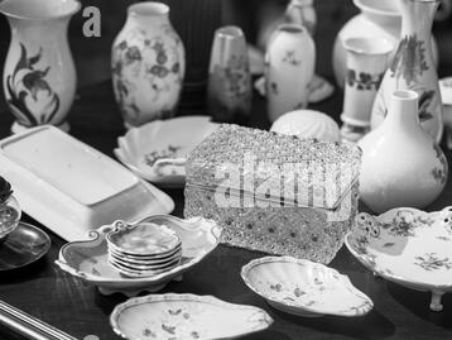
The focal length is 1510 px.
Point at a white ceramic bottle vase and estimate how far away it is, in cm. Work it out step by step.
Position in the image: (400, 159)
Edge pixels: (399, 206), (404, 90)
Apparent size = √((404 − 399)² + (206 − 90)²) = 116 px
Actual size ≈ 11.6 cm
Depth = focal length × actual size ÷ apparent size = 1510 × 11.6 ÷ 116 = 151.0 cm
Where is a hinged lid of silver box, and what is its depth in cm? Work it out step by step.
Position in the image: (274, 167)
Edge pixels: (187, 158), (357, 176)
Apparent size = √((357 − 187)² + (176 − 158)²) = 171 px
Actual size ≈ 16.5 cm
Depth = focal length × actual size ÷ apparent size = 1510 × 16.5 ÷ 171 = 145.7 cm
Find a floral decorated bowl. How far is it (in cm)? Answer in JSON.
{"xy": [433, 249], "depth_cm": 145.0}
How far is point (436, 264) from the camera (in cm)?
142.7
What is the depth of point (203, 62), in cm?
181.2
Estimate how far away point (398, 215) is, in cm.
147.4
